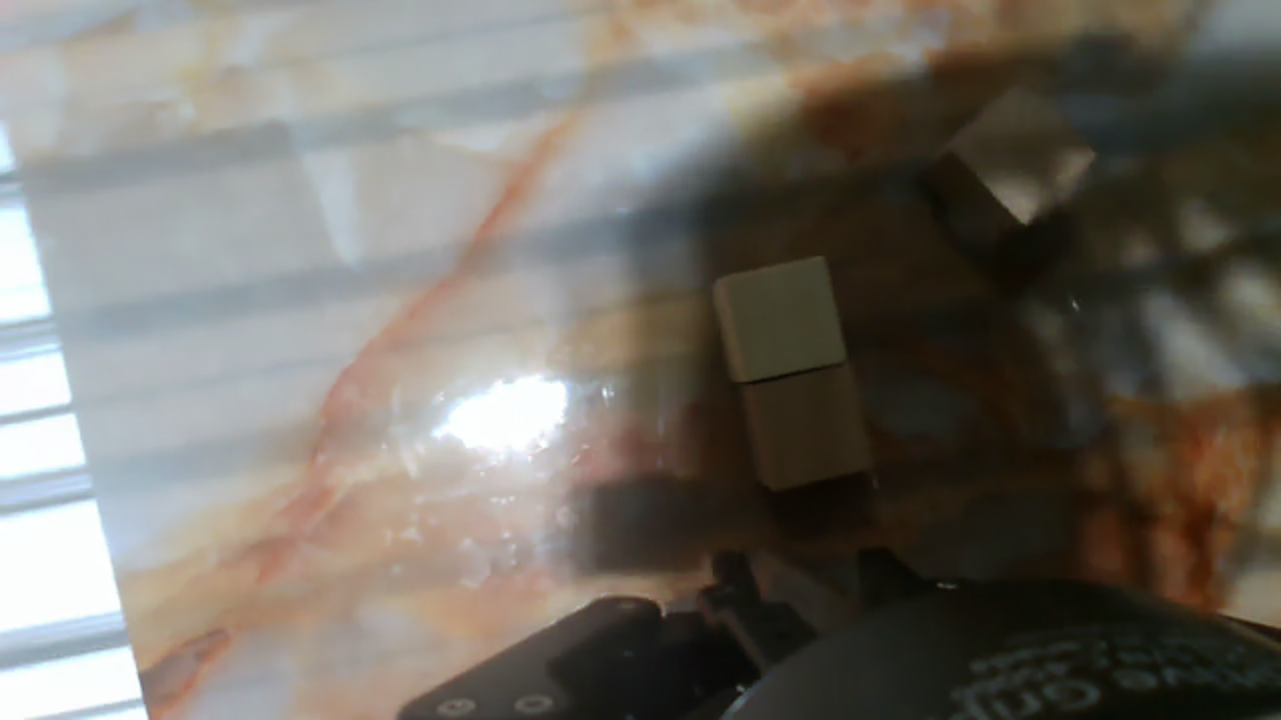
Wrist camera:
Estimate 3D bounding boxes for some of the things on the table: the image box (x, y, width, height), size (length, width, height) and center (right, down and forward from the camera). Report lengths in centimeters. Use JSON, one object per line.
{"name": "beige wooden block", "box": [925, 88, 170, 162], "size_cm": [3.4, 3.3, 3.0], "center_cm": [10.5, -5.6, 26.7]}

